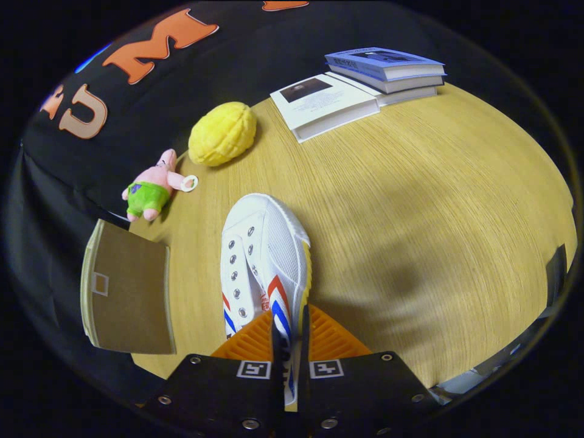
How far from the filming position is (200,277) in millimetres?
282

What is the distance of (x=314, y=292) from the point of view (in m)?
0.19

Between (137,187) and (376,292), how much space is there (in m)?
0.55

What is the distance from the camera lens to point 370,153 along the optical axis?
0.24 m

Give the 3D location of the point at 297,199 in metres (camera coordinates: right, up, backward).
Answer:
(0.008, 0.030, -0.258)

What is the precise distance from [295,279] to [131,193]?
499 mm

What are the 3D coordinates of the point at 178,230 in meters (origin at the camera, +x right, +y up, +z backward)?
(-0.241, -0.025, -0.375)

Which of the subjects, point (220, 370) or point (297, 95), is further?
point (297, 95)

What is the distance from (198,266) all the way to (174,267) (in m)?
0.08

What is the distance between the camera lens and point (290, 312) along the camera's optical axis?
0.390 feet

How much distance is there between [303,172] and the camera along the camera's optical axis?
0.28 metres

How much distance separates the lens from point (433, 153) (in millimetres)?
192

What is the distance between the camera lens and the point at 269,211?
16.2 cm

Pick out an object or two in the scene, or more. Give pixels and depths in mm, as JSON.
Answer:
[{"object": "white shoe", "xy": [261, 255], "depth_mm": 141}, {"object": "yellow bun", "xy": [222, 134], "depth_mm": 317}, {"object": "wooden bench", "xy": [413, 201], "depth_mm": 184}, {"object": "pink plush toy", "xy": [152, 185], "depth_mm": 412}]

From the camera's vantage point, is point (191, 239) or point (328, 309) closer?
point (328, 309)

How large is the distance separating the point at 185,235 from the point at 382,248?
1.137ft

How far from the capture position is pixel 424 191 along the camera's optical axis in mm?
182

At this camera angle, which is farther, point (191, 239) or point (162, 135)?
point (162, 135)
